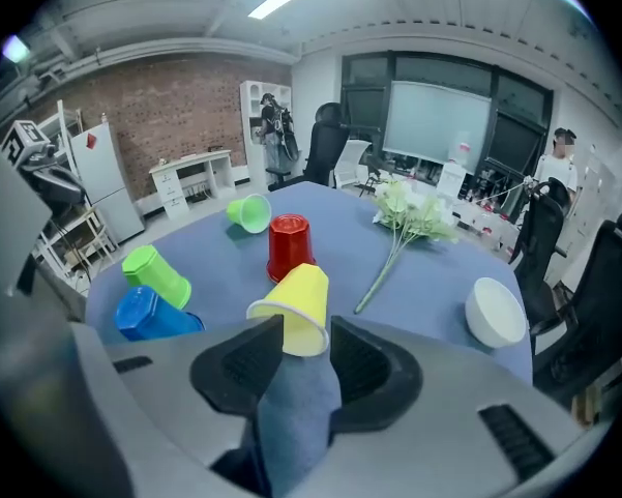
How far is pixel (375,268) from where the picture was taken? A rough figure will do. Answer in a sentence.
It's 0.24m away.

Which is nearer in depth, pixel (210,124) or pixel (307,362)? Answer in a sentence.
Pixel (307,362) is closer to the camera.

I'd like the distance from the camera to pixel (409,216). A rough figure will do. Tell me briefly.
Estimated at 0.29m.

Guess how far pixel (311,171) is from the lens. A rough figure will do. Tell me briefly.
About 1.10m from the camera.

